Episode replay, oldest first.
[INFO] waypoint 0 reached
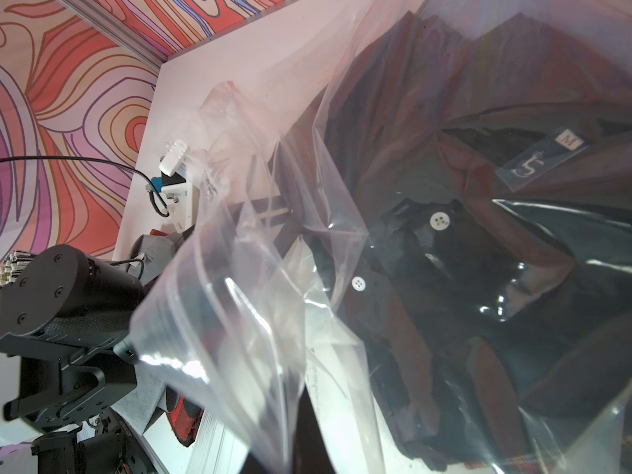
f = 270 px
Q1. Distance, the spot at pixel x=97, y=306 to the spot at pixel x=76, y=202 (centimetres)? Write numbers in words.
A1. Fifty-nine centimetres.

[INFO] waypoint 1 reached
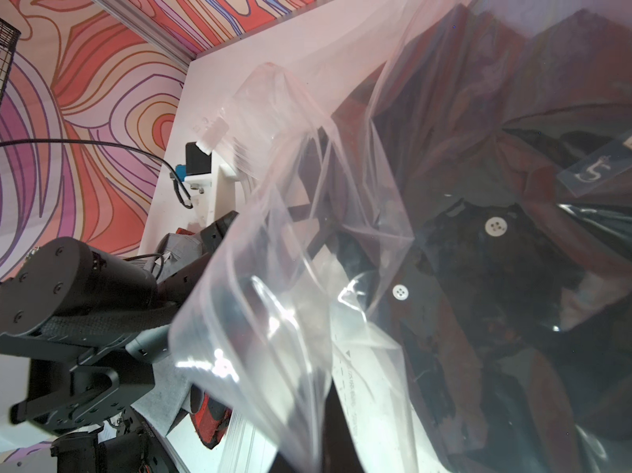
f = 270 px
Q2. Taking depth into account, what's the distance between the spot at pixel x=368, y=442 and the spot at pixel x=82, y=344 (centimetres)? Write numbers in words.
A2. Twenty-three centimetres.

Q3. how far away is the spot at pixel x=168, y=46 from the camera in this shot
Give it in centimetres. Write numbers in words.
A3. Sixty-seven centimetres.

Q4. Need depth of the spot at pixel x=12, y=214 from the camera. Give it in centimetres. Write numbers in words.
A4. Fifty-three centimetres.

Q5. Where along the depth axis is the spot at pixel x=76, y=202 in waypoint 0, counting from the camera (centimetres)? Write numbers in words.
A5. Fifty-eight centimetres.

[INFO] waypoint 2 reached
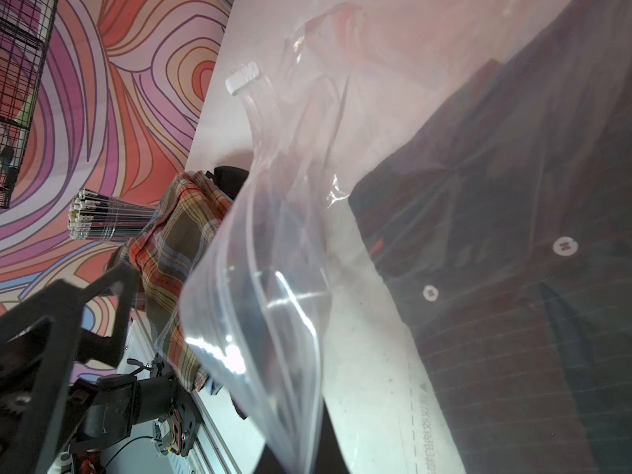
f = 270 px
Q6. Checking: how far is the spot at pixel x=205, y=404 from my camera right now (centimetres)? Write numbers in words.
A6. Forty-two centimetres.

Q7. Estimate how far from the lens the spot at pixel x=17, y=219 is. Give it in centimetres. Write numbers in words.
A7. Fifty centimetres.

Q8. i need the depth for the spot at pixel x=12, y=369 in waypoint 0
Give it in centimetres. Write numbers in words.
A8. Nineteen centimetres.

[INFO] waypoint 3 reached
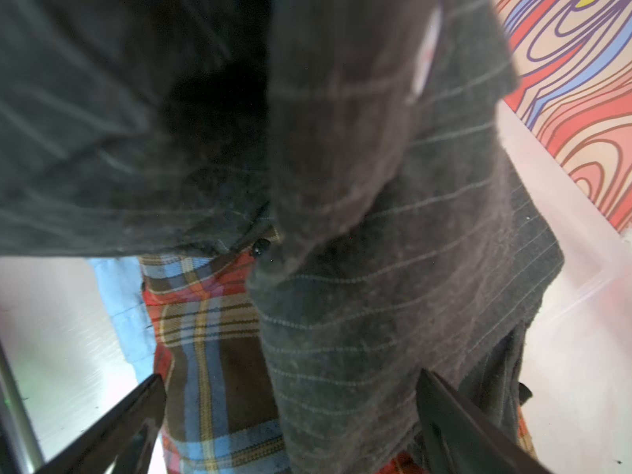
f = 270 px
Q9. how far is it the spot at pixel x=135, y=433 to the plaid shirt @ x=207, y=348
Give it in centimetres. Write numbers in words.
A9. Six centimetres.

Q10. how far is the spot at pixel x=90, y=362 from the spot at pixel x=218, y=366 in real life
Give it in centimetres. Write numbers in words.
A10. Fifteen centimetres.

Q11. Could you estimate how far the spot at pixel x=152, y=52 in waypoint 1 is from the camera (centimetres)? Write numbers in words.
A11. Sixty-seven centimetres.

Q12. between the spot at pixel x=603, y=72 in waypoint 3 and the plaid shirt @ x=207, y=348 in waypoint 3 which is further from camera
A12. The spot at pixel x=603, y=72 in waypoint 3.

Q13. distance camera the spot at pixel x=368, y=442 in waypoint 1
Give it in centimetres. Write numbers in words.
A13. Twenty-four centimetres.

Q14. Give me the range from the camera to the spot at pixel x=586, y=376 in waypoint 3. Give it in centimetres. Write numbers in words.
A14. Thirty-five centimetres.

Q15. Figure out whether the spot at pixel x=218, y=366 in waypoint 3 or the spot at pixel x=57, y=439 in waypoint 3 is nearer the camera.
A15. The spot at pixel x=218, y=366 in waypoint 3.

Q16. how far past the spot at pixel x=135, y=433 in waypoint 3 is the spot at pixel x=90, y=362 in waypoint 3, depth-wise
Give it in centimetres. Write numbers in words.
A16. Thirteen centimetres.

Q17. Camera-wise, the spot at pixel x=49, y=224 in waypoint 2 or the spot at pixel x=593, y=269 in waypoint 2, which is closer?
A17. The spot at pixel x=593, y=269 in waypoint 2.

